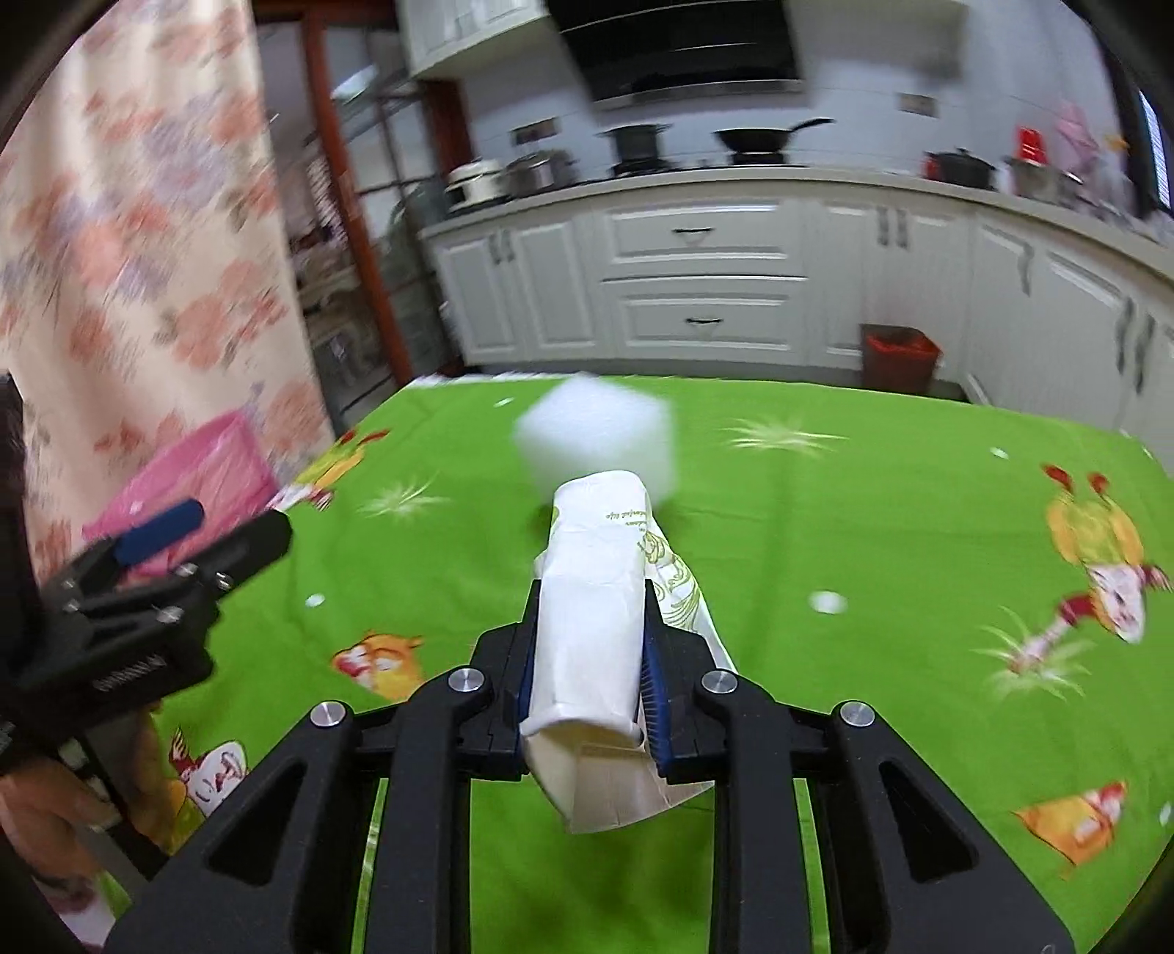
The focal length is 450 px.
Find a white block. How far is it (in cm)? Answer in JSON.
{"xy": [593, 425], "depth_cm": 20.4}
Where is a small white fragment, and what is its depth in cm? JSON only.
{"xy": [825, 601], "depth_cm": 17.2}
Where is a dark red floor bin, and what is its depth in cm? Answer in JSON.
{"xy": [899, 356], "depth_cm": 104.3}
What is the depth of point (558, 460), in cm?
20.7
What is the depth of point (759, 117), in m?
1.287
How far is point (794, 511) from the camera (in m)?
0.217
